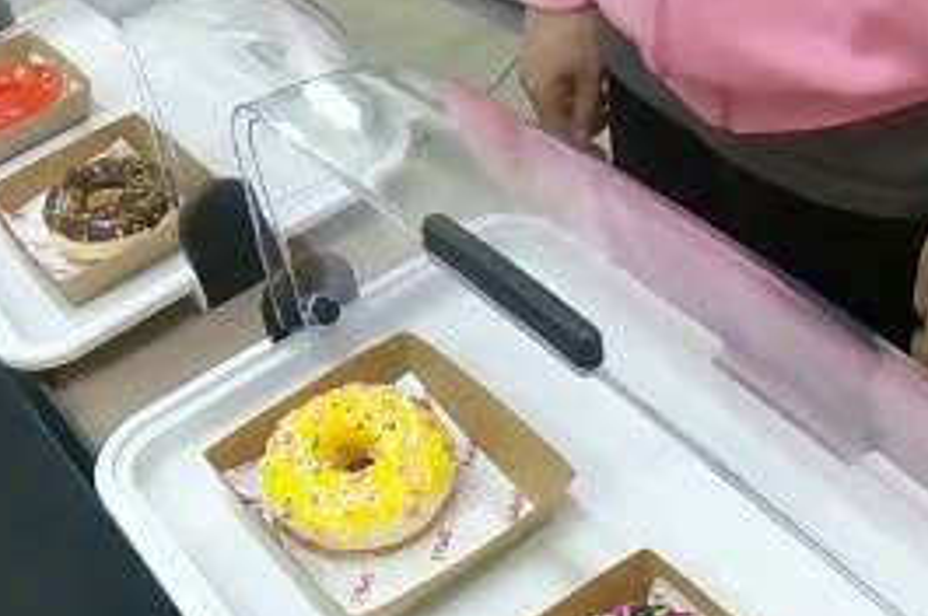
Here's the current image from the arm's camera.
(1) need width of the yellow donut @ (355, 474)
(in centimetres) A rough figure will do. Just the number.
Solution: 9
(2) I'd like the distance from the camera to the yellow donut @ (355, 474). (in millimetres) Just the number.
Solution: 615
